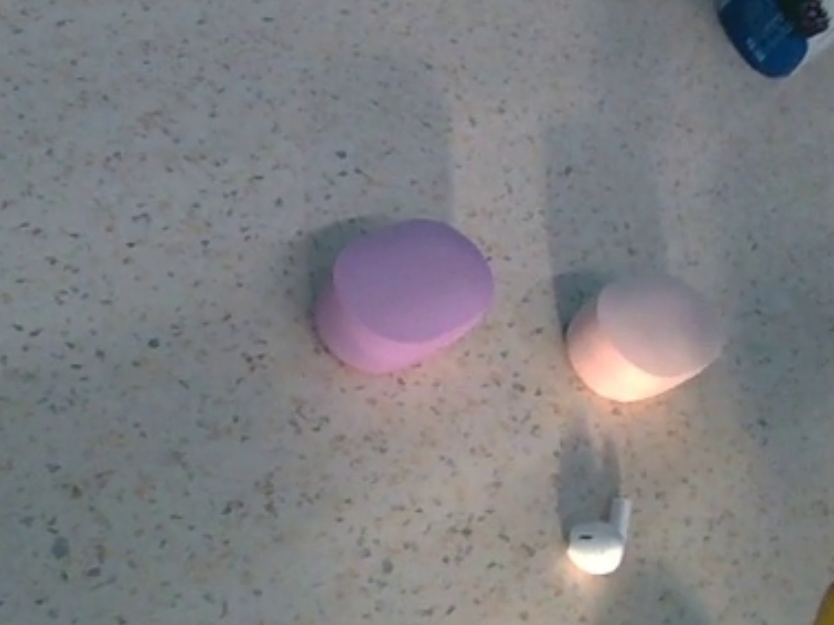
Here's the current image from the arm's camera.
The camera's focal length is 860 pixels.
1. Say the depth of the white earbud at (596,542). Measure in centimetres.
About 25.5 centimetres
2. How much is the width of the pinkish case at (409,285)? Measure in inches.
About 1.7 inches
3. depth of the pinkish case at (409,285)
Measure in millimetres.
About 259 millimetres
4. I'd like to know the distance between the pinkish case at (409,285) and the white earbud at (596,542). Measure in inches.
About 3.7 inches
